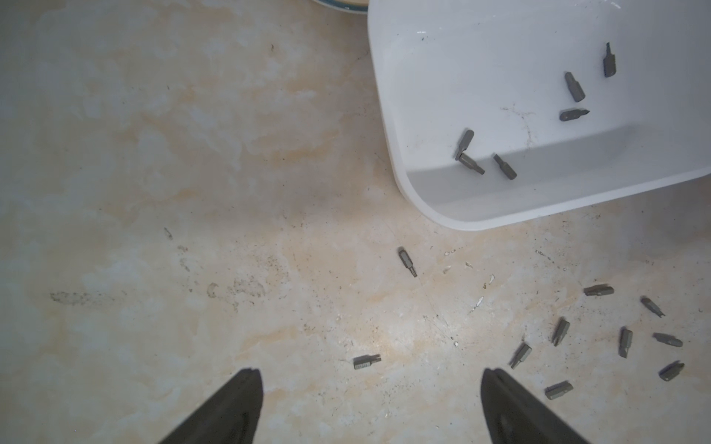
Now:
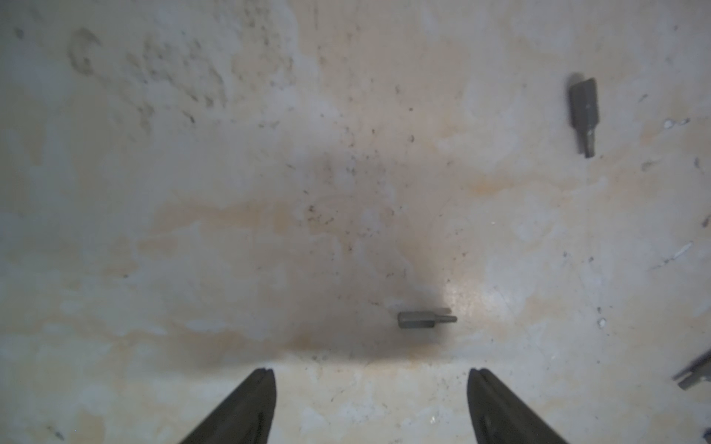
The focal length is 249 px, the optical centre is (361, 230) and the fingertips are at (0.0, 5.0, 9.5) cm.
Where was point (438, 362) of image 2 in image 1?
[380, 383]
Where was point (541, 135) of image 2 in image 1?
[393, 272]
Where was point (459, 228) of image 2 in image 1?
[371, 317]
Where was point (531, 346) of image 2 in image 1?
[425, 364]
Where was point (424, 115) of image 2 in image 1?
[343, 277]
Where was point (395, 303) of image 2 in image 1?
[351, 358]
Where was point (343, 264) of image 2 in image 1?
[323, 345]
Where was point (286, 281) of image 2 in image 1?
[299, 359]
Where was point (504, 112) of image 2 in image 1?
[375, 268]
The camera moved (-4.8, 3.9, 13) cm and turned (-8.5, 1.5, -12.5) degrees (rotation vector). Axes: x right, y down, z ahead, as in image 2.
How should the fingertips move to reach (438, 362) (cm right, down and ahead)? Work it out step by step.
Same point in image 1: (380, 383)
Lens distortion: small
Corrected for the turn = (380, 383) rotated by (8.5, -1.5, 12.5) degrees = (345, 336)
Shift in x = 345 - 438 = -93 px
Pixels from centre = 345 - 361 = -16 px
Depth = (focal length * move right - pixels from centre * move ahead) / shift = (249 * (-4.8) - (-16) * 13) / (-93) = (-1195.2 - (-208)) / (-93) = -987.2 / (-93) = 10.6 cm
Right of the camera: about 3.3 cm
Down from the camera: about 5.3 cm
From the fingertips = (right, down, depth) - fingertips = (3.3, 5.3, 10.6) - (0.0, 5.0, 9.5) = (3.3, 0.3, 1.1) cm
If I closed now, would that point be between the fingertips? maybe
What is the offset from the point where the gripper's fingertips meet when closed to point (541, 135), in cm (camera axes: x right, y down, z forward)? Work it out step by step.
Same point in image 1: (393, 272)
Lens distortion: small
Corrected for the turn = (393, 272) rotated by (8.5, -1.5, 12.5) degrees = (380, 240)
Shift in x = 380 - 541 = -161 px
Pixels from centre = 380 - 361 = 19 px
Depth = (focal length * move right - pixels from centre * move ahead) / shift = (249 * (-4.8) - 19 * 13) / (-161) = (-1195.2 - 247) / (-161) = -1442.2 / (-161) = 9.0 cm
Right of the camera: about 6.5 cm
Down from the camera: about -3.2 cm
From the fingertips = (right, down, depth) - fingertips = (6.5, -3.2, 9.0) - (0.0, 5.0, 9.5) = (6.5, -8.2, -0.5) cm
If I closed now, would that point be between the fingertips? no
